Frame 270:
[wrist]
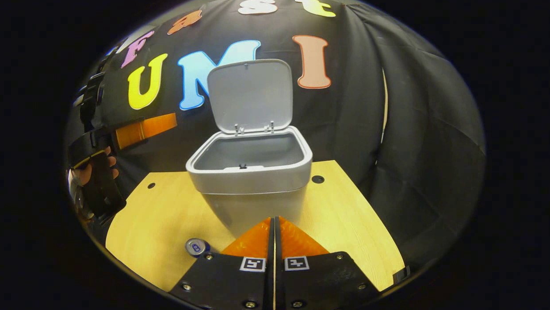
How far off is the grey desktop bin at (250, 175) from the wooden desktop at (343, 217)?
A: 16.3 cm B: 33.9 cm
B

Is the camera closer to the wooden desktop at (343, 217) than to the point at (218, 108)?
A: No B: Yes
A

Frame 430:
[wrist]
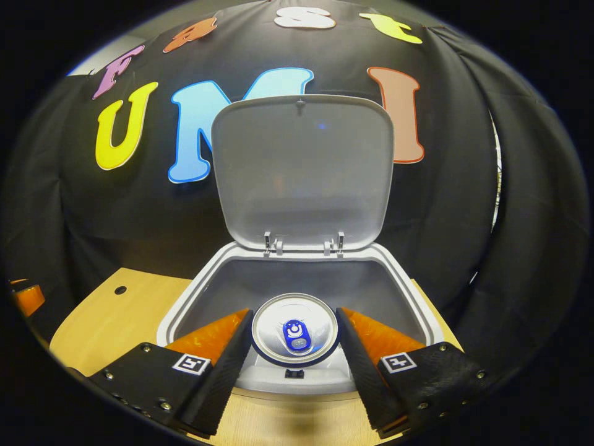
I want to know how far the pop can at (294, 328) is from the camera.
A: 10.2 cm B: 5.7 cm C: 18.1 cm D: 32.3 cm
A

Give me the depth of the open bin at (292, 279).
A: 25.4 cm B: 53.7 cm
A

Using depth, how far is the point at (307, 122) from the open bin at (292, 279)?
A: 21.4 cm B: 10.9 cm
A

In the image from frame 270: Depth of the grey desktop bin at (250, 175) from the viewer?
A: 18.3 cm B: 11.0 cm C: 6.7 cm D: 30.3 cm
A

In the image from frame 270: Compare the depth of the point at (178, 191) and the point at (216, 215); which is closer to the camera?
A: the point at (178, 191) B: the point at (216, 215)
B

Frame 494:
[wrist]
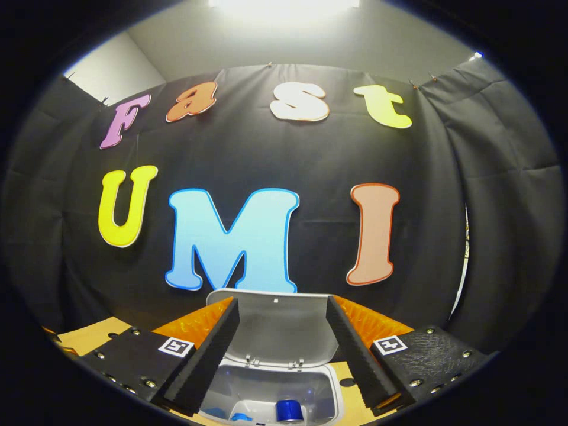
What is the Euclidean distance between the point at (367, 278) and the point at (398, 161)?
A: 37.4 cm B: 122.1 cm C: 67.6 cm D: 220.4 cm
A

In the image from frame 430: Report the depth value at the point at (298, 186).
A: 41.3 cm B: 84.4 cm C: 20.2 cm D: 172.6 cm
C

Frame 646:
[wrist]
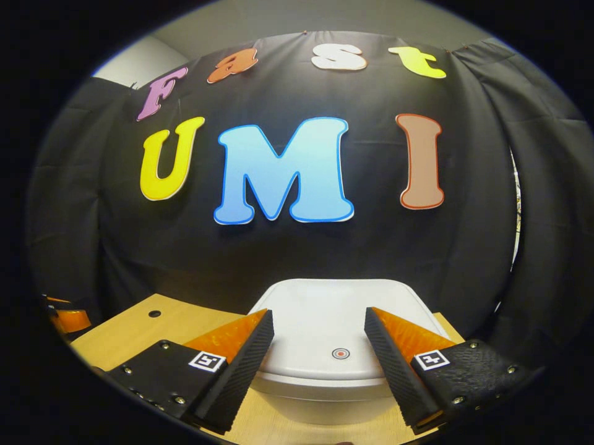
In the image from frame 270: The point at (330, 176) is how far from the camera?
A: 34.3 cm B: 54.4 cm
B

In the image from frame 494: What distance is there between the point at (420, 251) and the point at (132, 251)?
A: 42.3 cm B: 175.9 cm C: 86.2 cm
C

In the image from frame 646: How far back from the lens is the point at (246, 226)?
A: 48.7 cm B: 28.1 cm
A

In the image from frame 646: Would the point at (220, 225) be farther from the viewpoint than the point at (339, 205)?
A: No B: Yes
B

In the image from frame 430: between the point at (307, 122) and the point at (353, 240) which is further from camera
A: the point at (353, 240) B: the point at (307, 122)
A

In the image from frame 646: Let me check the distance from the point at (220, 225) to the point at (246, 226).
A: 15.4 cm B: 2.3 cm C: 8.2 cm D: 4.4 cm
C

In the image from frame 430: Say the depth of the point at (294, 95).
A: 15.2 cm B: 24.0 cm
A

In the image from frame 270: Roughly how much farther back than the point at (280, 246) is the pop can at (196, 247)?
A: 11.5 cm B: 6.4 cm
A

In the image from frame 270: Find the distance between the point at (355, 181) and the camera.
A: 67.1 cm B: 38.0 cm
A

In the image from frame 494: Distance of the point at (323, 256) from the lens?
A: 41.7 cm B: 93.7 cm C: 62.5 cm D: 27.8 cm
A

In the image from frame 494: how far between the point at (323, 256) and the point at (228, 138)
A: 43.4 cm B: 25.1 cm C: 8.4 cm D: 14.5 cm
A

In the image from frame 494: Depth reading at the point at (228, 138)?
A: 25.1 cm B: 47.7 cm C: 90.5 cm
B

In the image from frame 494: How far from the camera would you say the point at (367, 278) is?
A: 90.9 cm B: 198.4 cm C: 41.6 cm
C

